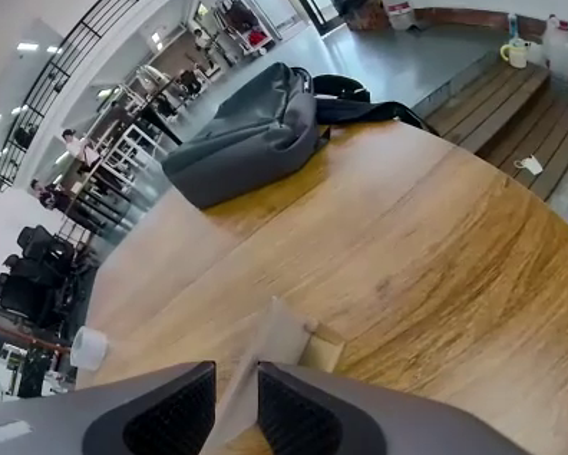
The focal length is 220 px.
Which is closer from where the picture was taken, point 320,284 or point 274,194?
point 320,284

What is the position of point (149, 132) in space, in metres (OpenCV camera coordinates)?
(-2.751, -2.123, 3.934)

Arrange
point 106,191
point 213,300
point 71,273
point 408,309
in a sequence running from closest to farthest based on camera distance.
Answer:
point 408,309
point 213,300
point 71,273
point 106,191

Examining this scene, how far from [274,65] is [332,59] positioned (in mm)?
1949

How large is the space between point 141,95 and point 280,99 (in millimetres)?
5173

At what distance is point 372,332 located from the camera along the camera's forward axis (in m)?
0.19

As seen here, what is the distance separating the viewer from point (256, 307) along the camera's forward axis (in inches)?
10.22

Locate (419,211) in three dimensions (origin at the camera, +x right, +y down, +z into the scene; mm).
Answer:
(151, -20, 233)

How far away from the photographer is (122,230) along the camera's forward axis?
244.6cm

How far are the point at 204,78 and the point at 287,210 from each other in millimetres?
5264

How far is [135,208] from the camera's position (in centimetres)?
261.3

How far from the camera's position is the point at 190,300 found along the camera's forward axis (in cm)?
32.1

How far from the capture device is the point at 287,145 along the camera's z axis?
13.24 inches

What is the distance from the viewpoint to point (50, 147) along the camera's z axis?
3043 mm

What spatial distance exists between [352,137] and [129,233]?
74.9cm

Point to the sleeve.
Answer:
(268,330)

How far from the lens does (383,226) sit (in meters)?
0.24

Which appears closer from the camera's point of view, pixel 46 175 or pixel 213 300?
pixel 213 300
